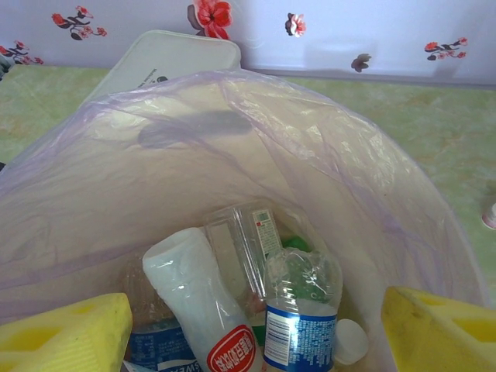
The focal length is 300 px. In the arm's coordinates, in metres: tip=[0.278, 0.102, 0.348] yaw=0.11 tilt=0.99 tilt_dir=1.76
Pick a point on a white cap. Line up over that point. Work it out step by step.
White cap: pixel (352, 341)
Going straight down, the gripper lands at: (282, 343)
Gap right in the image ≈ 0.057 m
Gap up in the image ≈ 0.002 m
Image right, in the arm's axes = (cos(yaw), sin(yaw)) = (cos(0.11), sin(0.11)) = (0.994, 0.110)
Image up, in the arm's axes = (-sin(yaw), cos(yaw)) = (-0.110, 0.994)
Move = gap right · image right + gap up · image up = 0.057 · (0.994, 0.110) + 0.002 · (-0.110, 0.994) = (0.056, 0.008) m
New position = tip + move = (0.278, 0.102) + (0.056, 0.008) = (0.334, 0.110) m
Distance to move = √(0.056² + 0.008²) = 0.057 m
Lined up before moving (within 0.02 m)? 0.057 ≥ 0.02, so no
